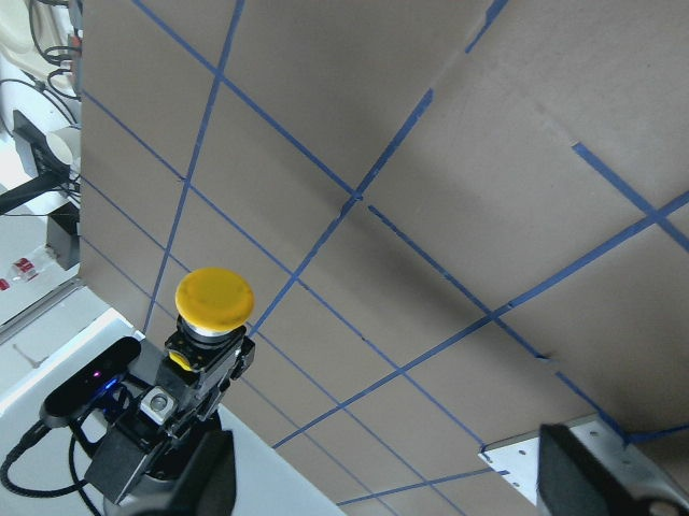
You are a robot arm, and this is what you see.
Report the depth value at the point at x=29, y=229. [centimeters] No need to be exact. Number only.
168
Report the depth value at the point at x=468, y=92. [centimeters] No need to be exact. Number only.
50
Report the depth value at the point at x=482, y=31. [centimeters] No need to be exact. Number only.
45
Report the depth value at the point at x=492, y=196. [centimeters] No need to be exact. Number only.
55
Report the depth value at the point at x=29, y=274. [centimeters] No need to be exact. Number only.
131
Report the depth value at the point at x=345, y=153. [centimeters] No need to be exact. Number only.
62
